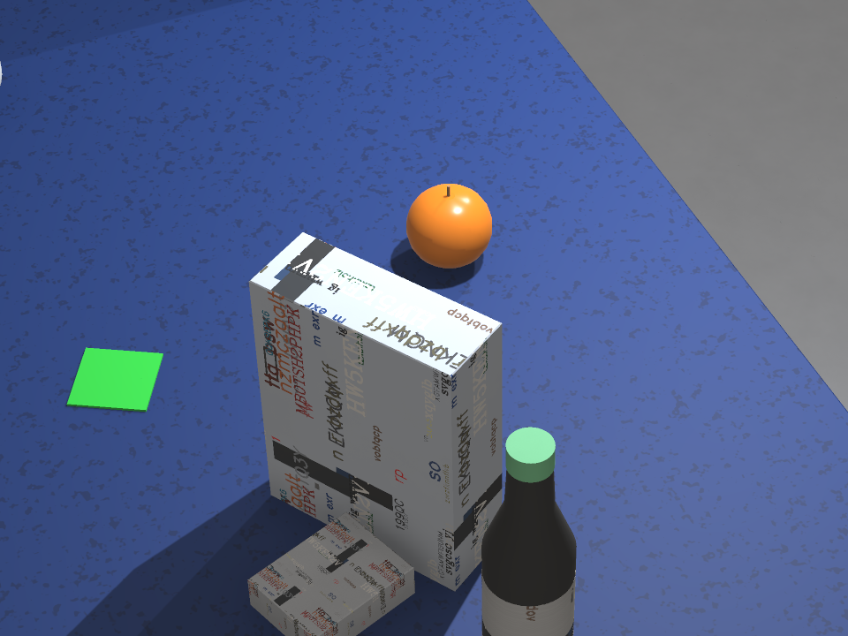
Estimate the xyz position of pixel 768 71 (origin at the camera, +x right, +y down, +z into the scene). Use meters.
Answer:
(0.495, -0.355, 3.225)

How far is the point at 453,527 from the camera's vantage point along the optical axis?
151.9 centimetres

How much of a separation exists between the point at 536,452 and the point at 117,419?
46.1cm

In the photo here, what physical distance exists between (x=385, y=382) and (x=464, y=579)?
0.606ft

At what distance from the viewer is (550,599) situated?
4.623 feet

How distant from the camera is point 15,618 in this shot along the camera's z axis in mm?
1558

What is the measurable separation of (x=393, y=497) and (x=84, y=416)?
288 mm

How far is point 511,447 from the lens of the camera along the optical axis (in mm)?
1350

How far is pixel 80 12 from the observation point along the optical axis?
6.809ft

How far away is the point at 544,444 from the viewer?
1.351 meters

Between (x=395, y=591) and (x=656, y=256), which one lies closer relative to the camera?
(x=395, y=591)

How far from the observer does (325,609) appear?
1522mm

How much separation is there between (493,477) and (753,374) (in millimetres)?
275

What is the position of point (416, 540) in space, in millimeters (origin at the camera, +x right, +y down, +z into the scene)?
(-5, 154, 1556)

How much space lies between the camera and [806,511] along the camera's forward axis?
1.613 m

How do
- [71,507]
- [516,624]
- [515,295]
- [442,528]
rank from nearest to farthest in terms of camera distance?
[516,624]
[442,528]
[71,507]
[515,295]

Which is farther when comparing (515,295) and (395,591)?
(515,295)
